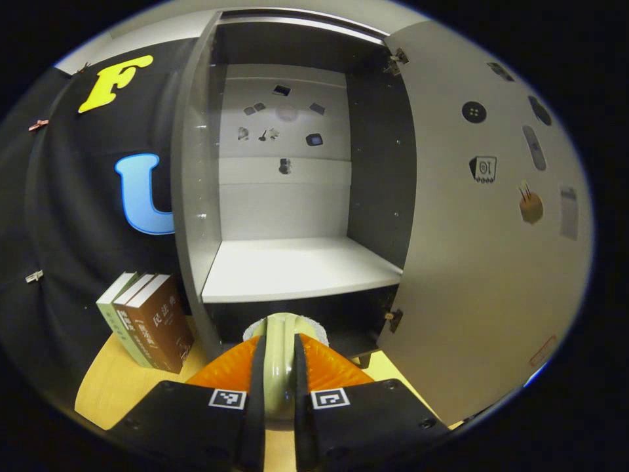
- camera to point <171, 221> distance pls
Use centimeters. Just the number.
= 55.1
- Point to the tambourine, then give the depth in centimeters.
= tambourine not visible
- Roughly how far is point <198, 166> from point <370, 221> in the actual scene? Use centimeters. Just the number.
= 40.0
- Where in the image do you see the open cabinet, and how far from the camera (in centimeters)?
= <293, 269>, 37.9 cm
